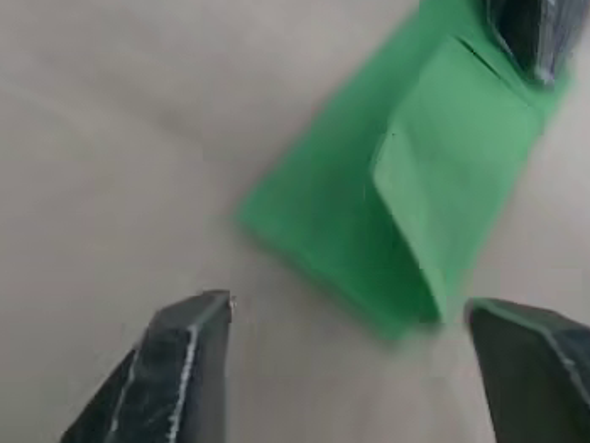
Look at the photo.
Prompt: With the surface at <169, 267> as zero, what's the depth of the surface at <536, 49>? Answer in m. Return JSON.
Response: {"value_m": 0.052}

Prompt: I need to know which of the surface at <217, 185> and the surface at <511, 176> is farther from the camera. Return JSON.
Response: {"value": "surface at <511, 176>"}

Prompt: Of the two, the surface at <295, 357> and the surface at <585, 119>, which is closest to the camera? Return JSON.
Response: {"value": "surface at <295, 357>"}

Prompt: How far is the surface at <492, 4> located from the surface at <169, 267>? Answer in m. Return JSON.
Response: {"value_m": 0.112}

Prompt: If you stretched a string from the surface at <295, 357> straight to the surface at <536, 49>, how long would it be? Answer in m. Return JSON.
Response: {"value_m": 0.103}

